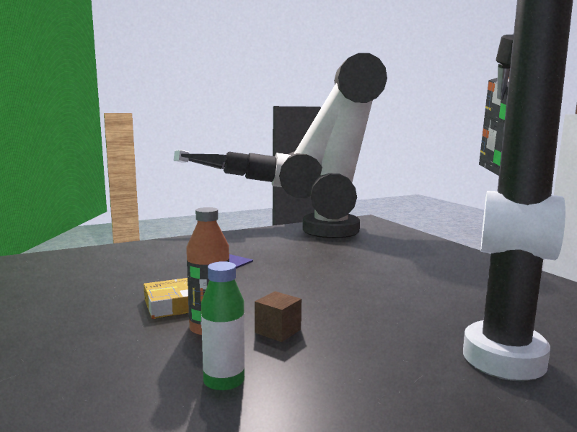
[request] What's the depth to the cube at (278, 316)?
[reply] 62.9 centimeters.
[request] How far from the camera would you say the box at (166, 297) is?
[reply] 70.6 centimeters.
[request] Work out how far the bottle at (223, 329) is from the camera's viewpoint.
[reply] 50.9 centimeters.
